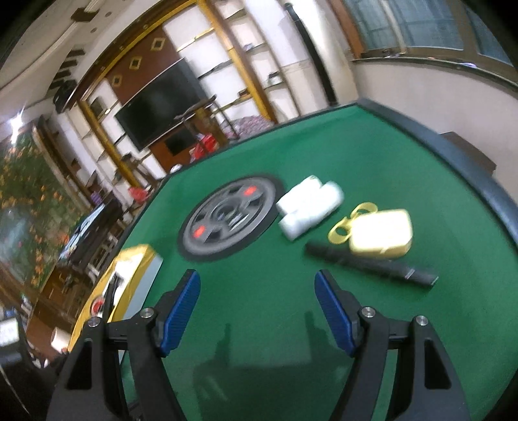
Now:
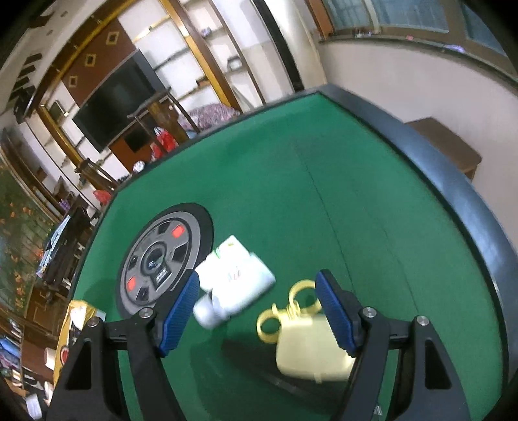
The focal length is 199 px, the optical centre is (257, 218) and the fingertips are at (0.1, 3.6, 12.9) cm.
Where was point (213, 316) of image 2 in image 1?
[299, 226]
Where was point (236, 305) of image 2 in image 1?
[317, 217]
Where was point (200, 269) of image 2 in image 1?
[282, 201]
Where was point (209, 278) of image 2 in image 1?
[294, 201]
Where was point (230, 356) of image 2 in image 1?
[312, 252]
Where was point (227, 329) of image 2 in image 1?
[307, 238]
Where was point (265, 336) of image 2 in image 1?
[339, 237]
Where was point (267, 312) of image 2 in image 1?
[340, 222]
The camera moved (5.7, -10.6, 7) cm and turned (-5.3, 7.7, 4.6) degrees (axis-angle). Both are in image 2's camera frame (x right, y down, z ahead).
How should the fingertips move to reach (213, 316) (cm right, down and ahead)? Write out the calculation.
Same point in image 1: (299, 226)
Lens distortion: too large to triangulate
Estimated depth ≈ 15.9 cm
Right of the camera ≈ -3.9 cm
Down from the camera ≈ 8.8 cm
Offset = (right, down, depth) - fingertips = (-3.9, 8.8, 15.9) - (0.1, 3.6, 12.9) = (-4.0, 5.2, 3.0) cm
Would closing now pinch that exact spot? no
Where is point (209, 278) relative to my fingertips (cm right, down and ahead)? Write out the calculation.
Same point in image 1: (294, 201)
Lens distortion: small
Corrected for the turn = (294, 201) rotated by (5.3, -7.7, -4.6) degrees = (265, 181)
Parallax in y = 181 - 278 = -97 px
Pixels from centre = 181 - 218 = -37 px
Depth = (focal length * move down - pixels from centre * move ahead) / parallax = (199 * (-10.6) - (-37) * 7) / (-97) = (-2109.4 - (-259)) / (-97) = -1850.4 / (-97) = 19.1 cm
Right of the camera ≈ -4.8 cm
Down from the camera ≈ 6.1 cm
Offset = (right, down, depth) - fingertips = (-4.8, 6.1, 19.1) - (0.1, 3.6, 12.9) = (-4.9, 2.5, 6.2) cm
Would closing now pinch that exact spot? no
